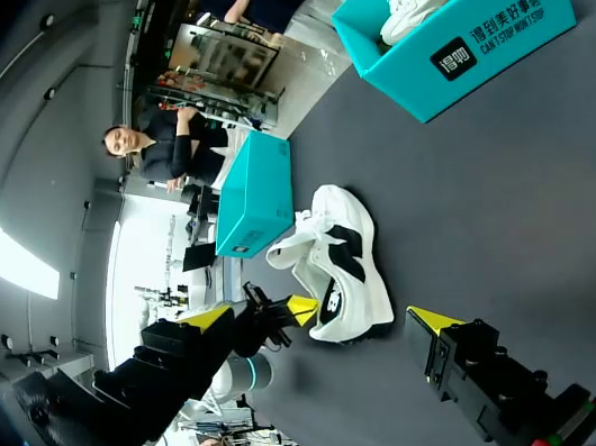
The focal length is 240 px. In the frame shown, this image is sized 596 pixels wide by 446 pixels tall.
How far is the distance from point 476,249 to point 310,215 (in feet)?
0.924

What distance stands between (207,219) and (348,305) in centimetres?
364.8

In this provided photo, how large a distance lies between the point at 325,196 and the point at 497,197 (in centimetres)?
29.2

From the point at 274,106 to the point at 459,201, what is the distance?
3.662 metres

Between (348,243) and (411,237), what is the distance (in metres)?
0.098

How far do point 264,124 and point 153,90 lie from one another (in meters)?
1.777

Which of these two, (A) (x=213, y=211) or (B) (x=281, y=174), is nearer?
(B) (x=281, y=174)

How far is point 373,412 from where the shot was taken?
0.977ft

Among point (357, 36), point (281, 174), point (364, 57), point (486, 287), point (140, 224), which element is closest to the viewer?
point (486, 287)

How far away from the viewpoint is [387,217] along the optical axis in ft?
1.190

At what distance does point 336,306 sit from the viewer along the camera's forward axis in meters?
0.326

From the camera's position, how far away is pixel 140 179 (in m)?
4.401

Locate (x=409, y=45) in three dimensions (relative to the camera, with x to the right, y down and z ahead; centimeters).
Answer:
(12.2, -20.7, 19.2)

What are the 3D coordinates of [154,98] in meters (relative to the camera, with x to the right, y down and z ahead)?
(-2.158, -1.810, 2.654)

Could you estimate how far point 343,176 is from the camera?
0.479 m

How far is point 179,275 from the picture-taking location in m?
3.865

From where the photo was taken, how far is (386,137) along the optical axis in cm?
38.5

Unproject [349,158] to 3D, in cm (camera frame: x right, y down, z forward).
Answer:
(10.5, -13.4, 47.1)

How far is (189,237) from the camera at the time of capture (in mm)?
4344

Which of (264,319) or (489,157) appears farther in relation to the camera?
(264,319)

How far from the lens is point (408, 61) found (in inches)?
8.37

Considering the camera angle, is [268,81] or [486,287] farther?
[268,81]

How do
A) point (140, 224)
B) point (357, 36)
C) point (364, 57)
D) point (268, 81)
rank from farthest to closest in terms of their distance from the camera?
point (268, 81) > point (140, 224) > point (357, 36) > point (364, 57)
